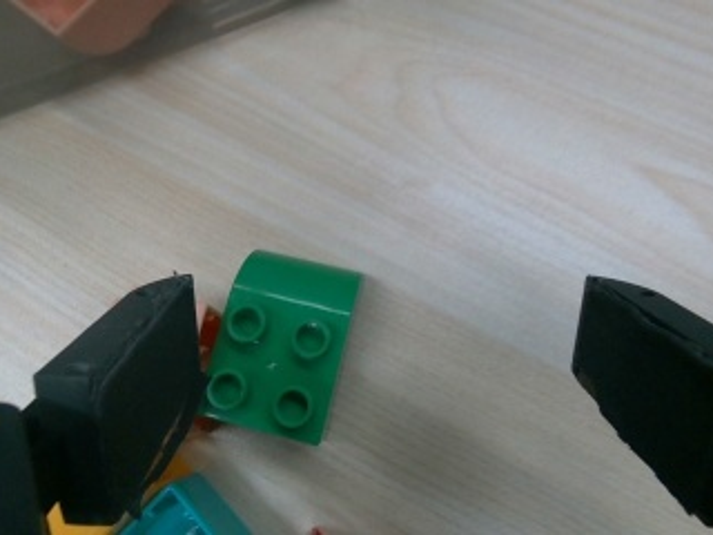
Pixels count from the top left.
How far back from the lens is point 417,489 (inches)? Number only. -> 5.1
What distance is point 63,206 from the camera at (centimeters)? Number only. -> 15.2
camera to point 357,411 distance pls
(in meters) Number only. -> 0.134
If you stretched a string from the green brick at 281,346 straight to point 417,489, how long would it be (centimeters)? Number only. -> 5.4
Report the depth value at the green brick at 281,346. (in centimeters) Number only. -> 11.9
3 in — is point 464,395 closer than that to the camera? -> No.
